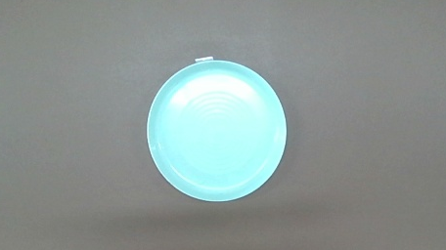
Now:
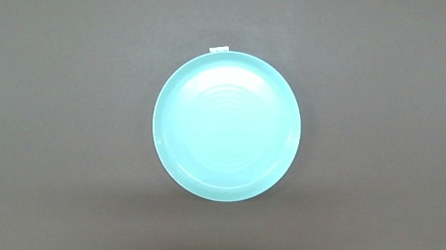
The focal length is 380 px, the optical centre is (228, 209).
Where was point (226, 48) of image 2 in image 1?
[210, 58]
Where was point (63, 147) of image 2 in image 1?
[63, 161]
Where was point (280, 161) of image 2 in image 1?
[269, 160]
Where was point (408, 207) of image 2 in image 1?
[394, 195]
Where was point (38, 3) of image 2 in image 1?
[34, 29]
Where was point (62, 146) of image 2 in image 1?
[62, 160]
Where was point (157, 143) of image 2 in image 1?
[153, 149]
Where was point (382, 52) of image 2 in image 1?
[357, 51]
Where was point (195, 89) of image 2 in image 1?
[184, 98]
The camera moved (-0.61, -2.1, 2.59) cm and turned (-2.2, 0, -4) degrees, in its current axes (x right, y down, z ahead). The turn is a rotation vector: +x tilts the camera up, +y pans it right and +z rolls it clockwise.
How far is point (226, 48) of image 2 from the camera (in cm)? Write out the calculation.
In image 1: (210, 58)
Lens distortion: small
Corrected for the turn = (210, 58) rotated by (2.2, 0, 4) degrees = (221, 40)
Disparity in y = 40 - 48 = -8 px, too small to triangulate
Depth ≈ 46.6 cm
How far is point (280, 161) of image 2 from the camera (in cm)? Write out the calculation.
In image 1: (269, 160)
Lens distortion: small
Corrected for the turn = (269, 160) rotated by (2.2, 0, 4) degrees = (273, 148)
Disparity in y = 148 - 161 = -13 px
Pixels from centre = 148 - 209 = -61 px
Depth = (focal length · move down - pixels from centre · move ahead) / disparity = (380 · (-2.1) - (-61) · 2.59) / (-13) = (-798 - (-157.99)) / (-13) = -640.01 / (-13) = 49.2 cm
